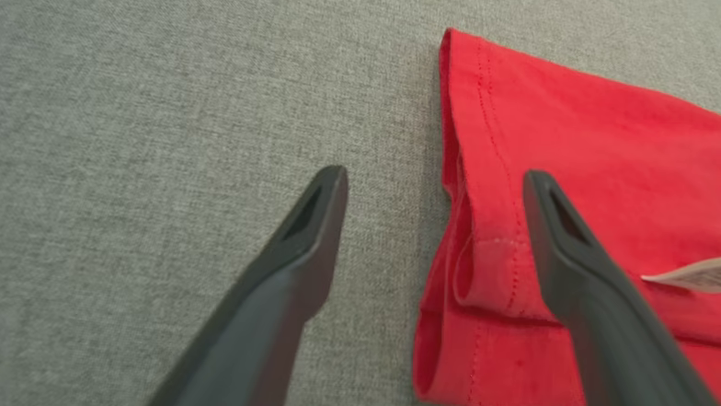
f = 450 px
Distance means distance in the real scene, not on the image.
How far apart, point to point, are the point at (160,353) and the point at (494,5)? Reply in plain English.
Taking depth into account, the point at (160,353) and the point at (494,5) are 20 centimeters apart.

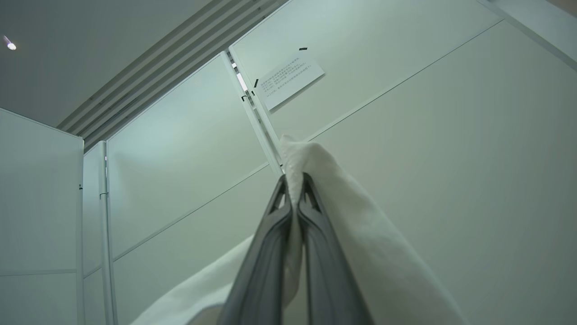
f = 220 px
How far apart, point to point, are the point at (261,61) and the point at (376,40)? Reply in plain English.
Taking depth into account, the point at (261,61) and the point at (376,40) are 46 centimeters apart.

